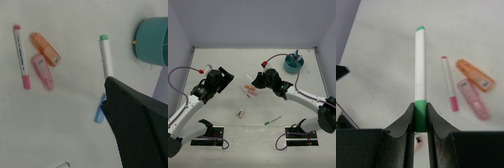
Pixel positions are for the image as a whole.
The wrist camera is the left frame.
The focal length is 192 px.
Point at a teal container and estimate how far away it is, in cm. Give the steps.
Location: (158, 40)
Edges: (159, 17), (159, 65)
Span in the image = 65 - 17 = 48 px
Physical span ≈ 14.0 cm
Distance from the camera = focal length × physical span / span in the image = 192 × 14.0 / 48 = 56.0 cm
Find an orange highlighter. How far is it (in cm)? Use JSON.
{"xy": [45, 48], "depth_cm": 37.0}
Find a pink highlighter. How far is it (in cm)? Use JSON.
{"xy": [42, 72], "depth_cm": 37.5}
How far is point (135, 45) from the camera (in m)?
0.585
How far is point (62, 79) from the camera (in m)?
0.430
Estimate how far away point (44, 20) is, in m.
0.373
